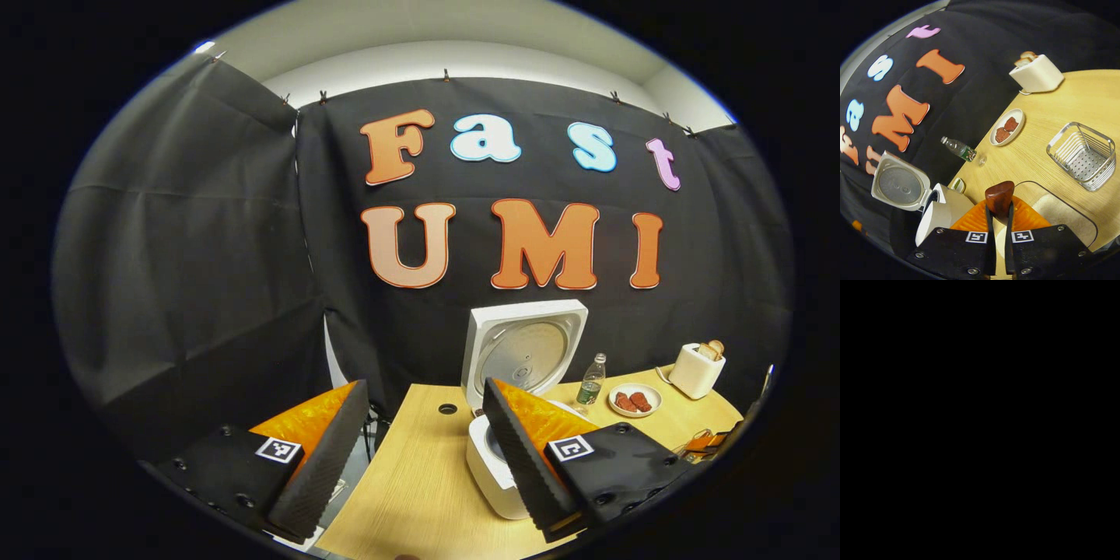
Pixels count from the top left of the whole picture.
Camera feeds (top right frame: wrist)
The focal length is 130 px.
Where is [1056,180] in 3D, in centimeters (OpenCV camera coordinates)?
(16.6, 10.2, 22.3)

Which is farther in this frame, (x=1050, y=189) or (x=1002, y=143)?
(x=1002, y=143)

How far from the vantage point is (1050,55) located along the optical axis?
1.729 feet

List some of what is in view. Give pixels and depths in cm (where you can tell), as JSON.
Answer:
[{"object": "wooden spoon", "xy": [1000, 197], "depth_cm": 9.4}, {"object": "table", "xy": [1098, 97], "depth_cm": 21.0}, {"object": "clear container", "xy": [1059, 212]}]

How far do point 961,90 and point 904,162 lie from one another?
1.717ft

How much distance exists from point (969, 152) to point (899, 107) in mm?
518

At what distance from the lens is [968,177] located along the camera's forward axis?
2.049 ft

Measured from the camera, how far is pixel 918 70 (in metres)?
0.552

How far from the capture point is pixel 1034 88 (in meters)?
0.453

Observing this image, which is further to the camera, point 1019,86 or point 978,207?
point 1019,86

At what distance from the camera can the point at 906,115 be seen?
0.621 meters

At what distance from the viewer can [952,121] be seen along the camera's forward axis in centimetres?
71.2

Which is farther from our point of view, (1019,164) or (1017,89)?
(1017,89)

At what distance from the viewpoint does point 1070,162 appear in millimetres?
205

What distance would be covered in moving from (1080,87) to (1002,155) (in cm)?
42.9

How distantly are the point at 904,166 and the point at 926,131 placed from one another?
0.342 meters

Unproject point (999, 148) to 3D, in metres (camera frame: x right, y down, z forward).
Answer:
(0.084, 0.039, 0.528)

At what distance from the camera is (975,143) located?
0.793 metres
